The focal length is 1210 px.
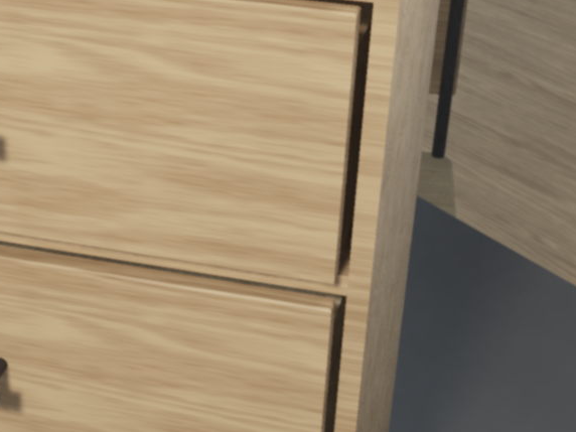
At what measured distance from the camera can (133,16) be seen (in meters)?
0.516

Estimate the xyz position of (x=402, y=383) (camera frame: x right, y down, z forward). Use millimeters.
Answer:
(94, 138, 1001)

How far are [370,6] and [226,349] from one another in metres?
0.180

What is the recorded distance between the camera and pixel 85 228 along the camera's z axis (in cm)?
57.0

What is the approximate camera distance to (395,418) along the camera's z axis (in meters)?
0.958

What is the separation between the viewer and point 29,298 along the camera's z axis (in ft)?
1.955

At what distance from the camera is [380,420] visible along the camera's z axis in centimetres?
79.8

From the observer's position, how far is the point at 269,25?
0.505 metres

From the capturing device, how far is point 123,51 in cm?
52.4

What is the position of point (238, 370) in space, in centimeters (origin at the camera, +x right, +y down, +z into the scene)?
(-2.4, 7.5, 58.9)

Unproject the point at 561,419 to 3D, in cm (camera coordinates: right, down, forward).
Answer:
(21.7, 16.2, 97.0)

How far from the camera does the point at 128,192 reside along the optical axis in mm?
556

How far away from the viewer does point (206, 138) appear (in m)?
0.535

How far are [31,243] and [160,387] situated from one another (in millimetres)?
97
